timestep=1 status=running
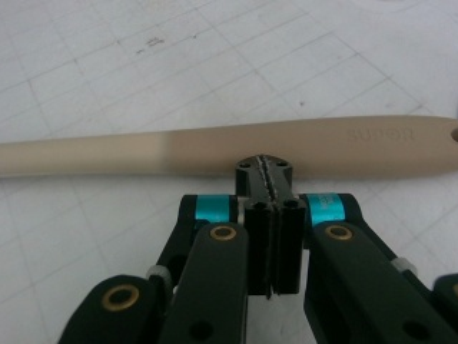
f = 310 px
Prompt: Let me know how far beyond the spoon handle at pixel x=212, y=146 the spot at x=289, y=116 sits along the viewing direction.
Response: ~3.1 centimeters

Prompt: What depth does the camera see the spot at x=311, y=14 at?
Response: ~15.9 centimeters

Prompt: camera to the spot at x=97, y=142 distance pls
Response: ~10.7 centimeters

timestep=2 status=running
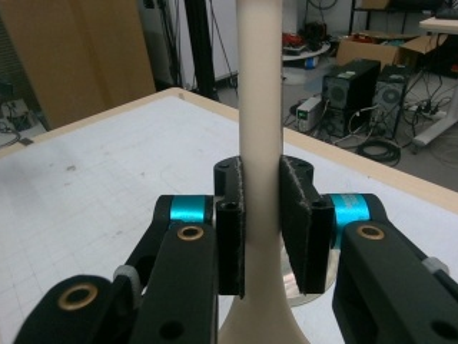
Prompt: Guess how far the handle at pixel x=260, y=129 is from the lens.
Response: ~10.2 centimeters

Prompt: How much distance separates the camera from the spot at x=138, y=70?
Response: ~207.6 centimeters

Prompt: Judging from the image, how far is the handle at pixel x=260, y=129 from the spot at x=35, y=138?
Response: ~81.1 centimeters

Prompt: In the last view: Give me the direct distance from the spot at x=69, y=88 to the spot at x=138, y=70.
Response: ~44.4 centimeters

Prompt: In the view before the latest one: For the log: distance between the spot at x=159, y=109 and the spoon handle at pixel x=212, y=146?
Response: ~4.5 centimeters

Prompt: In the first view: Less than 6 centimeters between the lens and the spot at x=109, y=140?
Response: No

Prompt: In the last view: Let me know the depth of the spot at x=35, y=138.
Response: ~75.1 centimeters

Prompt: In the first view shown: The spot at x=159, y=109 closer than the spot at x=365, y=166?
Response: No

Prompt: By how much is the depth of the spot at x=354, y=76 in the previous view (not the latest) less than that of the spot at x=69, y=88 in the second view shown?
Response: 175.1 centimeters

